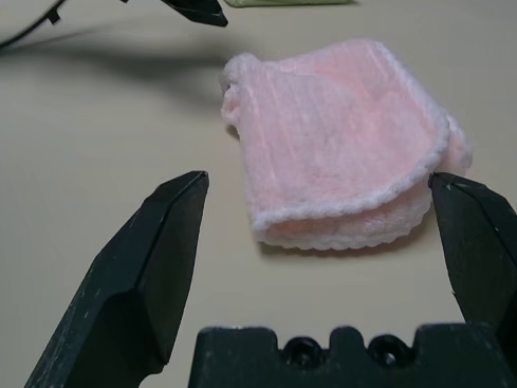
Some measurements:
Depth reading at the towel? Give it in millimetres. Return JSON.
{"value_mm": 246}
Give me the width of the towel, please. Give it in millimetres. Return JSON.
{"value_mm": 133}
